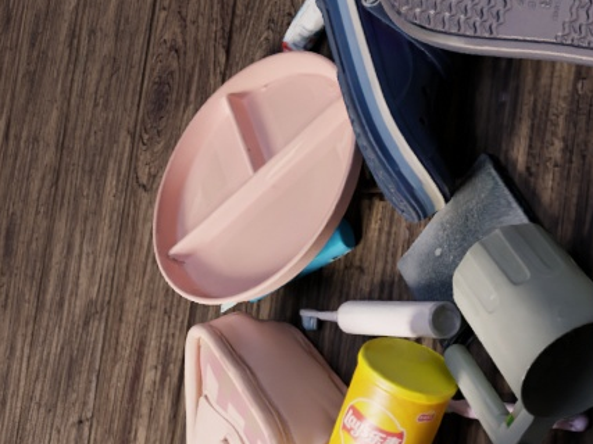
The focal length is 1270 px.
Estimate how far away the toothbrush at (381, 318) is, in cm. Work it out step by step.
Edge pixels: (300, 318), (462, 321)
True size parallel to the image plane ~ 12.4 cm
Size in pixels = sqrt((462 - 300)**2 + (321 - 318)**2) = 162 px
Distance from the camera = focal length * true size / size in pixels = 1270 * 12.4 / 162 = 97.2 cm
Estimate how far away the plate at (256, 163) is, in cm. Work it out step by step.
Edge pixels: (333, 64), (179, 295)
True size parallel to the image plane ~ 23.1 cm
Size in pixels = sqrt((333 - 179)**2 + (295 - 64)**2) = 278 px
Distance from the camera = focal length * true size / size in pixels = 1270 * 23.1 / 278 = 105.5 cm
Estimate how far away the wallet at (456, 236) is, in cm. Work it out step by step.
Edge pixels: (512, 182), (409, 292)
True size parallel to the image plane ~ 10.9 cm
Size in pixels = sqrt((512 - 409)**2 + (292 - 182)**2) = 151 px
Distance from the camera = focal length * true size / size in pixels = 1270 * 10.9 / 151 = 91.7 cm
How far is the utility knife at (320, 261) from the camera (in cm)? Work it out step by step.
Edge pixels: (221, 313), (349, 223)
True size parallel to the image plane ~ 13.4 cm
Size in pixels = sqrt((349 - 221)**2 + (313 - 223)**2) = 156 px
Distance from the camera = focal length * true size / size in pixels = 1270 * 13.4 / 156 = 109.1 cm
